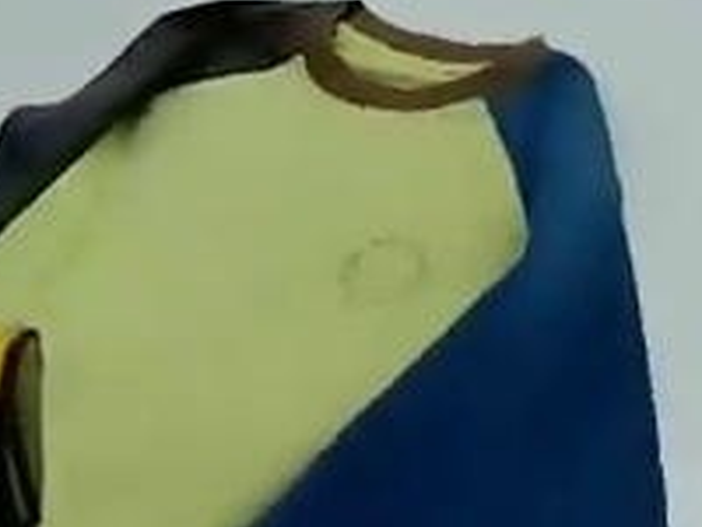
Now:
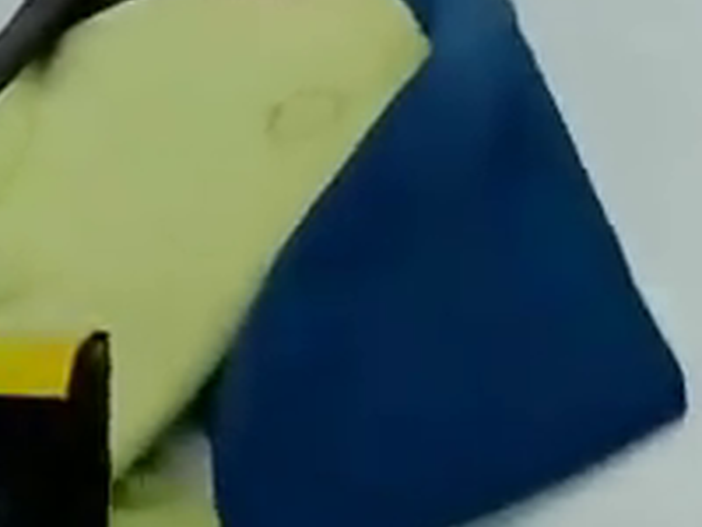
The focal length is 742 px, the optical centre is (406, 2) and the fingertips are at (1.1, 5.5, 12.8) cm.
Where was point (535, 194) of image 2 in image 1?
[600, 424]
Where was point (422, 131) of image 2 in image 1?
[502, 332]
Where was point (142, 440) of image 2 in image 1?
out of view
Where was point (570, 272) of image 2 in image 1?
[608, 519]
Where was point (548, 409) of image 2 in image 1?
out of view
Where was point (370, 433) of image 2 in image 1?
out of view
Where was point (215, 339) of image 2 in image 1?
[243, 505]
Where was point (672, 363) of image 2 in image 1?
out of view
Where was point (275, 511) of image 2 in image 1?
out of view
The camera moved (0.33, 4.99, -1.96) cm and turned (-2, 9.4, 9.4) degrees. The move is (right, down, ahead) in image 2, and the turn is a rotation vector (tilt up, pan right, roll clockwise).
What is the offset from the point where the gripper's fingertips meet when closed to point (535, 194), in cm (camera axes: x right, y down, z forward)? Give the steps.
In image 1: (600, 424)
Lens distortion: too large to triangulate
Estimated depth ≈ 21.4 cm
Right of the camera ≈ 3.8 cm
Down from the camera ≈ 5.7 cm
From the fingertips = (right, down, depth) − fingertips = (3.8, 5.7, 21.4) − (1.1, 5.5, 12.8) = (2.7, 0.2, 8.6) cm
Between the fingers? no
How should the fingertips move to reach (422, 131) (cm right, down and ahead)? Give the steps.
In image 1: (502, 332)
Lens distortion: too large to triangulate
Estimated depth ≈ 22.2 cm
Right of the camera = (x − centre x) × depth / focal length = (422 − 406) × 22.2 / 742 = 0.5 cm
Down from the camera = (y − centre y) × depth / focal length = (131 − 2) × 22.2 / 742 = 3.9 cm
From the fingertips = (right, down, depth) − fingertips = (0.5, 3.9, 22.2) − (1.1, 5.5, 12.8) = (-0.6, -1.6, 9.4) cm
Between the fingers? no
